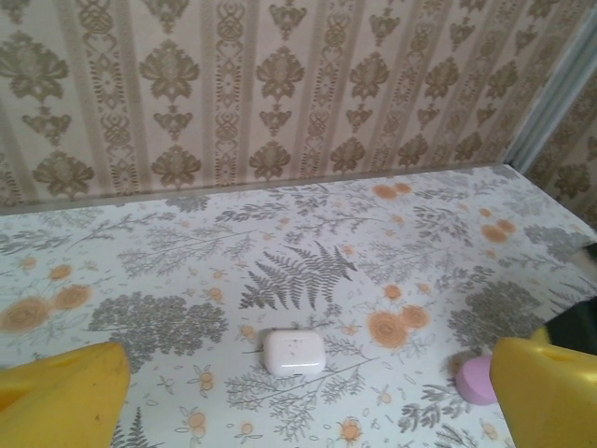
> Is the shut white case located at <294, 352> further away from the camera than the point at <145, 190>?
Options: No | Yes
No
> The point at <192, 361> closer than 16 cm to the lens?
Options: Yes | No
No
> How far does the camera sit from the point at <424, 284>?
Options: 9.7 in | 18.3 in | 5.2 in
18.3 in
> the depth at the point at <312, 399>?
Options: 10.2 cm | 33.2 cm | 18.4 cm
33.2 cm
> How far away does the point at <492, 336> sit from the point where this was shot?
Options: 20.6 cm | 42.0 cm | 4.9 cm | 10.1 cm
42.0 cm
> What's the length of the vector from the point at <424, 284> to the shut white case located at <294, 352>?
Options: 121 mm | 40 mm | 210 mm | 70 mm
210 mm
